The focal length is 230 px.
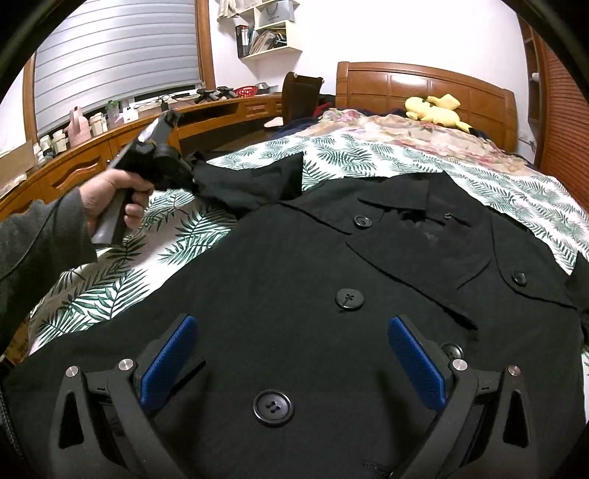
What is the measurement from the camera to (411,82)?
1.12 meters

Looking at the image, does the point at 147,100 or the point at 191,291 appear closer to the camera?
the point at 191,291

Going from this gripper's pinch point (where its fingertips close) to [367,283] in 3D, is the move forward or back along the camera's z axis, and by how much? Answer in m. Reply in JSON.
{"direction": "forward", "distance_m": 0.064}

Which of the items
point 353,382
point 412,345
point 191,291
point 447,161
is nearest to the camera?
point 412,345

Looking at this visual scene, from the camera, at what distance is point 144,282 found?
8.15 inches

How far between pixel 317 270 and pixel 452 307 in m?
0.13

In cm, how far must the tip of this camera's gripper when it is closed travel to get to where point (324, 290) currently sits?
6.6

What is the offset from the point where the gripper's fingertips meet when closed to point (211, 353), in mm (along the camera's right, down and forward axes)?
(-54, 36, 9)

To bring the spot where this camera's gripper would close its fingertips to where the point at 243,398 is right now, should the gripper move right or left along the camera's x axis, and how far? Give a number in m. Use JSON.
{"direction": "left", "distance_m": 0.028}

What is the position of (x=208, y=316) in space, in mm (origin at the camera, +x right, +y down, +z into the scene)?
(-63, 54, 165)

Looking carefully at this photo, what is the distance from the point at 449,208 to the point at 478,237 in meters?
0.07

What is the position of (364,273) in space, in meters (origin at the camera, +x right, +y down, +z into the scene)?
(0.070, 0.024, 0.203)

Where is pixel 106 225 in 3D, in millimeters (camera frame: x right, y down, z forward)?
(-207, -24, 197)

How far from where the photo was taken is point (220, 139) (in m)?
1.30

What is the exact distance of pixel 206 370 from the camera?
0.13 m

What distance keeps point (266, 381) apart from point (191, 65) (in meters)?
2.02

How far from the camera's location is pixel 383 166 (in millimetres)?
487

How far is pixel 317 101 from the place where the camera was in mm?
1306

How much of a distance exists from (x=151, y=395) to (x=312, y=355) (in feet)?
0.34

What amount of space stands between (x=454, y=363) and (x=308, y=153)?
1.944ft

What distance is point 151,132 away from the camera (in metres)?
0.24

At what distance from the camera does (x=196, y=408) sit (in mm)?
103

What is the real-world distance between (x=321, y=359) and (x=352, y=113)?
1.48 meters

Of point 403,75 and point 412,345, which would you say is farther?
point 403,75

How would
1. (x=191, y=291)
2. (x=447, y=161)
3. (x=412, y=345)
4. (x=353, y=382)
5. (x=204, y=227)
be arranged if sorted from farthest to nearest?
(x=447, y=161)
(x=204, y=227)
(x=191, y=291)
(x=353, y=382)
(x=412, y=345)

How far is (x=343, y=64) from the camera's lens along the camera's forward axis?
4.357 feet

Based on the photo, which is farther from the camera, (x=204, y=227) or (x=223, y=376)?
(x=204, y=227)
